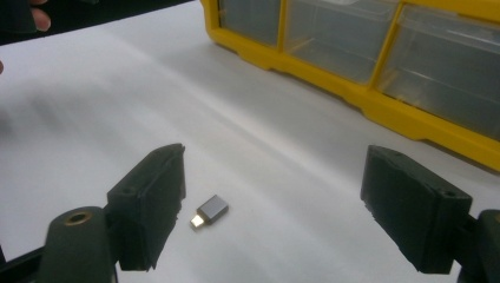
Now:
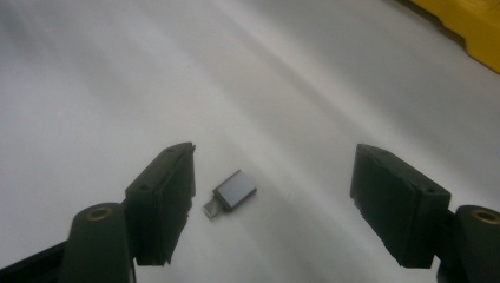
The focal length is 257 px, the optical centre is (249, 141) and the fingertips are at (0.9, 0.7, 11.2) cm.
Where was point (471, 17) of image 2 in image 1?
[359, 95]
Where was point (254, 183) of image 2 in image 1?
[227, 203]
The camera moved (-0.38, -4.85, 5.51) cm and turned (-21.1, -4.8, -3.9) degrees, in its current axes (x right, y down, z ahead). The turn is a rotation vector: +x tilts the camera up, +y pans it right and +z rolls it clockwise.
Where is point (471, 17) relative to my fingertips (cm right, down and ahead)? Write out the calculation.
Same point in image 1: (359, 95)
Lens distortion: small
Corrected for the turn = (359, 95) rotated by (21.1, 4.8, 3.9) degrees = (412, -9)
Disparity in x = 412 - 471 = -59 px
Pixels from centre = 412 - 249 = 163 px
Depth = (focal length * move right - pixels from centre * move ahead) / disparity = (257 * (-0.38) - 163 * 5.51) / (-59) = (-97.66 - 898.13) / (-59) = -995.79 / (-59) = 16.9 cm
Right of the camera = (x - centre x) * depth / focal length = (471 - 249) * 16.9 / 257 = 14.6 cm
Down from the camera = (y - centre y) * depth / focal length = (17 - 141) * 16.9 / 257 = -8.2 cm
From the fingertips = (right, down, depth) - fingertips = (14.6, -8.2, 16.9) - (0.9, 0.7, 11.2) = (13.7, -8.9, 5.7) cm
Between the fingers? no
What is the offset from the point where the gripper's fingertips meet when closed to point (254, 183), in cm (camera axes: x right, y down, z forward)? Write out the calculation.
Same point in image 1: (227, 203)
Lens distortion: small
Corrected for the turn = (227, 203) rotated by (21.1, 4.8, 3.9) degrees = (248, 106)
Disparity in y = 106 - 183 = -77 px
Pixels from centre = 106 - 141 = -35 px
Depth = (focal length * move down - pixels from centre * move ahead) / disparity = (257 * (-4.85) - (-35) * 5.51) / (-77) = (-1246.45 - (-192.85)) / (-77) = -1053.6 / (-77) = 13.7 cm
Right of the camera = (x - centre x) * depth / focal length = (254 - 249) * 13.7 / 257 = 0.3 cm
Down from the camera = (y - centre y) * depth / focal length = (183 - 141) * 13.7 / 257 = 2.2 cm
From the fingertips = (right, down, depth) - fingertips = (0.3, 2.2, 13.7) - (0.9, 0.7, 11.2) = (-0.6, 1.5, 2.5) cm
Between the fingers? no
